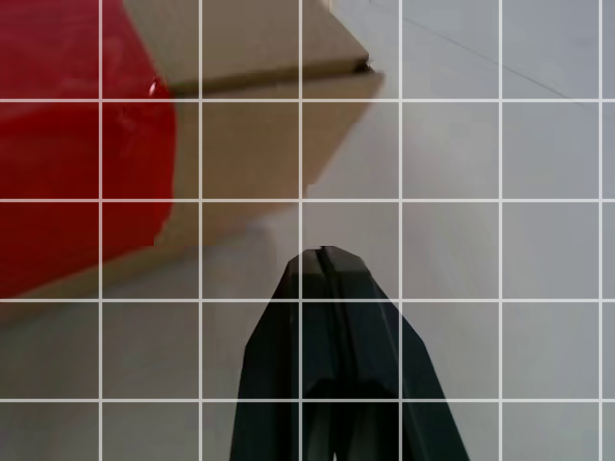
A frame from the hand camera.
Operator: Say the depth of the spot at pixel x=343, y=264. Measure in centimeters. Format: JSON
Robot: {"value_cm": 8}
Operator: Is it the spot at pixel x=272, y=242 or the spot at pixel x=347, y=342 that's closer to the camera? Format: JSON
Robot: {"value": "spot at pixel x=347, y=342"}
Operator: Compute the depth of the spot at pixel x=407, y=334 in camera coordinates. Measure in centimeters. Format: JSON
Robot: {"value_cm": 7}
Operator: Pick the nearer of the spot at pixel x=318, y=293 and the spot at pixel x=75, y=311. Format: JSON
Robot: {"value": "spot at pixel x=318, y=293"}
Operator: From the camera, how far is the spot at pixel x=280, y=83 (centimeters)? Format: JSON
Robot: {"value_cm": 7}
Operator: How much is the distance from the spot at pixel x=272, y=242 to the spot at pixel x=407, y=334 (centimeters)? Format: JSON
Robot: {"value_cm": 6}
